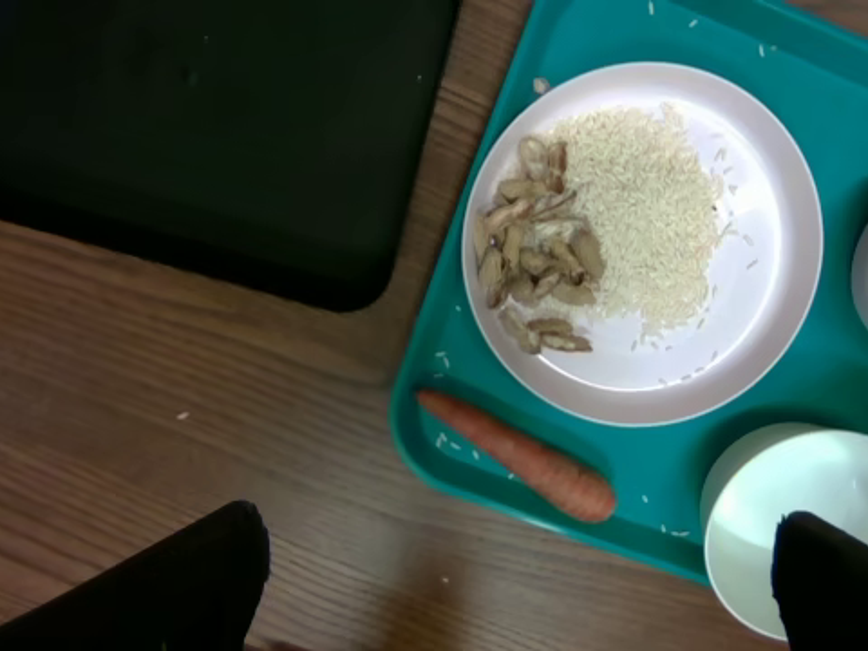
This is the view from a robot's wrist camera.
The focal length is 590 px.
The estimated width of the white round plate at (655,386) is 7 inches.
Relative to the camera, the white round plate at (655,386) sits at a depth of 13 inches.
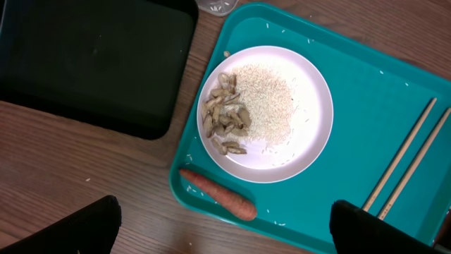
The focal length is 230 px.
Relative to the camera, the carrot at (238,205) sits at a depth of 13 inches.
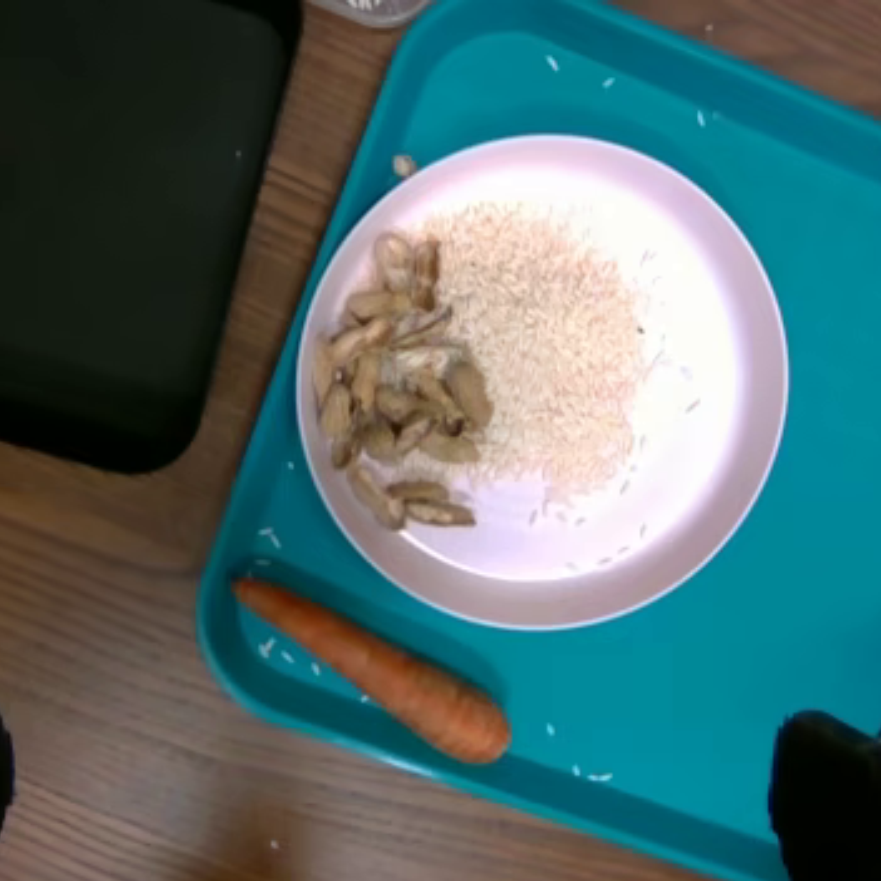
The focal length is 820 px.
Relative to the camera, the white round plate at (560,563) sits at a depth of 13 inches.
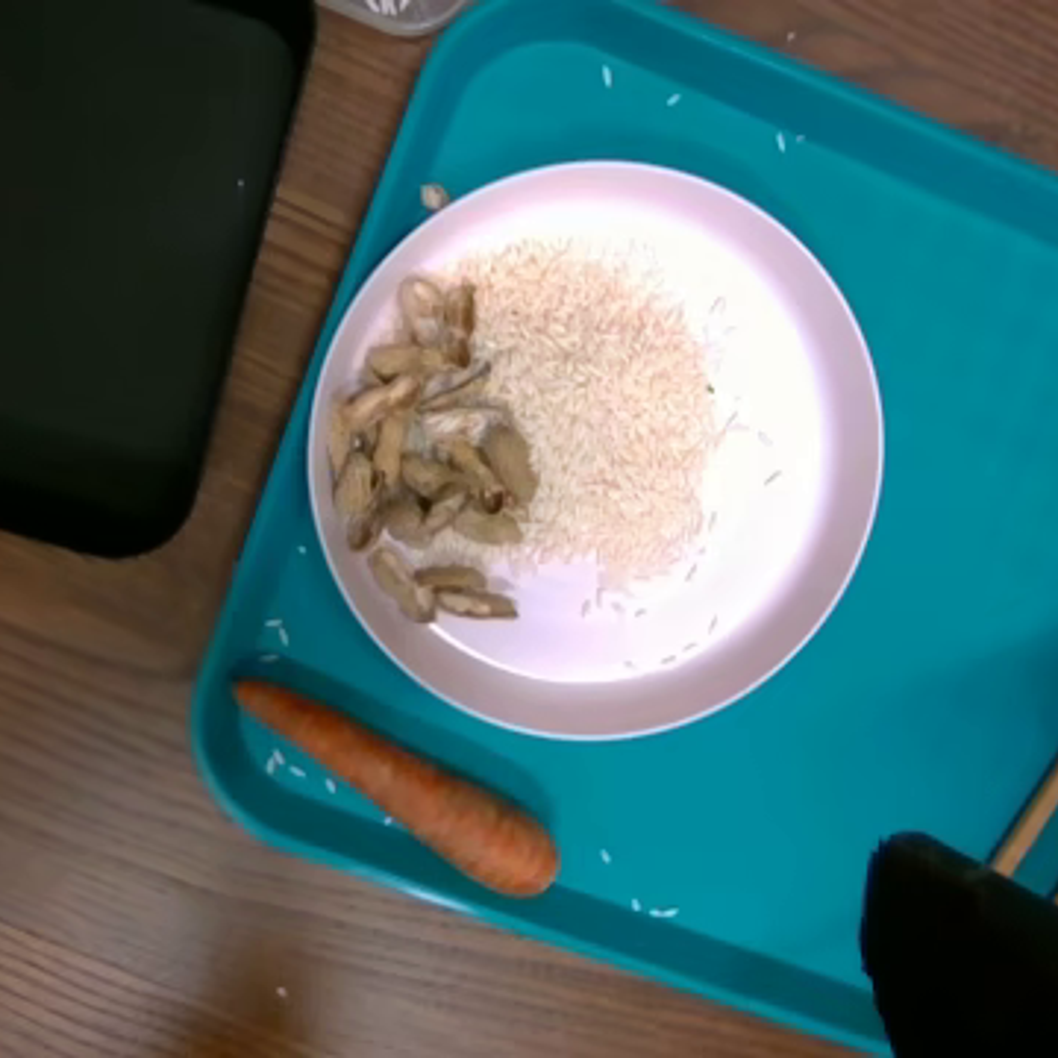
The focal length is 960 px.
Relative to the camera, the white round plate at (612,662) sits at a depth of 13 inches.
